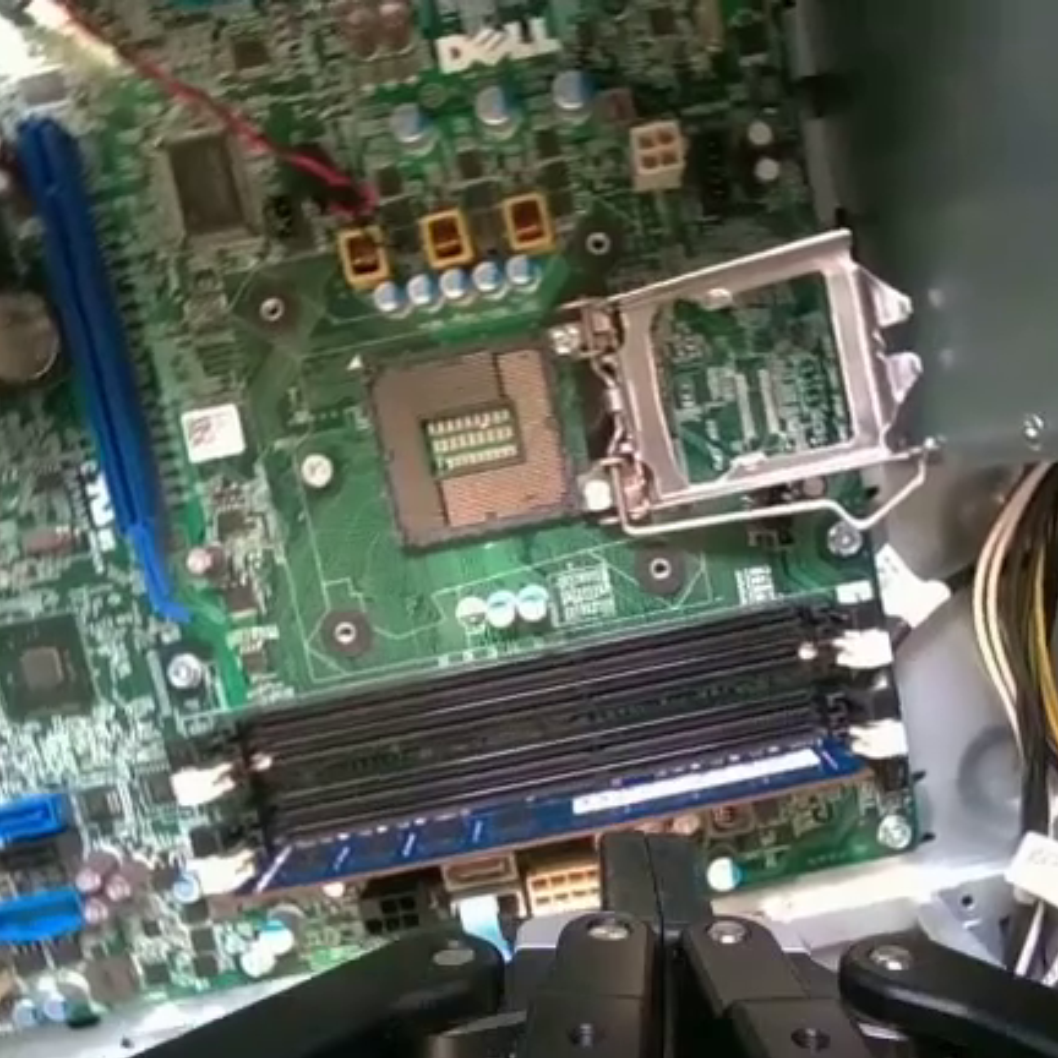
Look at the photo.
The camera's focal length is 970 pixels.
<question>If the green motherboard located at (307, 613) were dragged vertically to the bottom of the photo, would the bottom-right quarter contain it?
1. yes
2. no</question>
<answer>2</answer>
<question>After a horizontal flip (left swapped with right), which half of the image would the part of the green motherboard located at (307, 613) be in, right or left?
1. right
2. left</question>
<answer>1</answer>
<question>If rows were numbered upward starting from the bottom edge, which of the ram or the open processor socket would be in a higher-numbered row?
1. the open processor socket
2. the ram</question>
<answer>1</answer>
